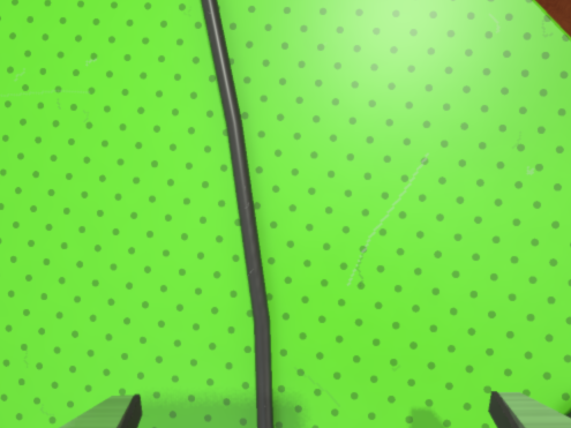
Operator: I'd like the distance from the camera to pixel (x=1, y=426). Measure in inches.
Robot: About 6.6 inches.
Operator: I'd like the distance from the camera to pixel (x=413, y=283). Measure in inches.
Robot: About 6.1 inches.
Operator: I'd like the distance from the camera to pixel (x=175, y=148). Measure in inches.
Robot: About 6.3 inches.
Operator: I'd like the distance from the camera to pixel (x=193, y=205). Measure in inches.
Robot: About 6.3 inches.
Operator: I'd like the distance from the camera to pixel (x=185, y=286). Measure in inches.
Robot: About 6.3 inches.
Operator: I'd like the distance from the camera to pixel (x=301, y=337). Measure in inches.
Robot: About 6.2 inches.
